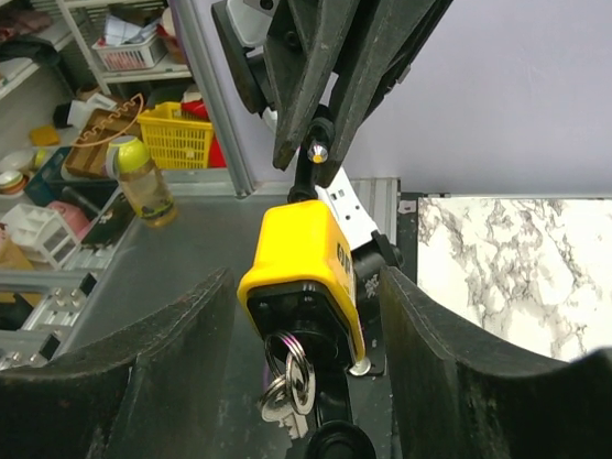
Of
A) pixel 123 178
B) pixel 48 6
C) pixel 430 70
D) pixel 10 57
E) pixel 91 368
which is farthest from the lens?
pixel 48 6

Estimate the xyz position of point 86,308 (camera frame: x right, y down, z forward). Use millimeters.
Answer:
(-356, 128, 716)

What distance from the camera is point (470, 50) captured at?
0.612m

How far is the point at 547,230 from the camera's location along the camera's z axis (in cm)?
67.1

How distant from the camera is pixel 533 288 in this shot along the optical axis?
1.982 feet

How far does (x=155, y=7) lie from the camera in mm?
2085

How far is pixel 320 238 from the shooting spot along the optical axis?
12.2 centimetres

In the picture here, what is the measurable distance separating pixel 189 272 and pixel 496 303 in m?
0.484

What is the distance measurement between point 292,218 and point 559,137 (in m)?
0.713

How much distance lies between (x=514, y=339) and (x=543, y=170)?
1.109ft

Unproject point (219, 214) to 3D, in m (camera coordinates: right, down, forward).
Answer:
(-0.163, -0.029, 0.826)

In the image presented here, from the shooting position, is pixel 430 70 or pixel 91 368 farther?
pixel 430 70

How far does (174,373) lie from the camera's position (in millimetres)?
88

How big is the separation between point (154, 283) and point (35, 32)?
222.3cm

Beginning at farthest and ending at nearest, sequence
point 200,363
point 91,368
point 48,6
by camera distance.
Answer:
point 48,6, point 200,363, point 91,368

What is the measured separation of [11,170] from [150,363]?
248.6cm

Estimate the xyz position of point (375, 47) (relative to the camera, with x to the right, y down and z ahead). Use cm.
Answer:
(2.2, -5.6, 13.2)

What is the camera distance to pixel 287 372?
113 mm

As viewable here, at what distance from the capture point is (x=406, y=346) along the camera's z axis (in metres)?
0.104

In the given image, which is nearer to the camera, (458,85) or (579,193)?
(458,85)

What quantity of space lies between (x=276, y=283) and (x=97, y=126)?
7.142ft

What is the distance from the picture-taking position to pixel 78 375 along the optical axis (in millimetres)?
64
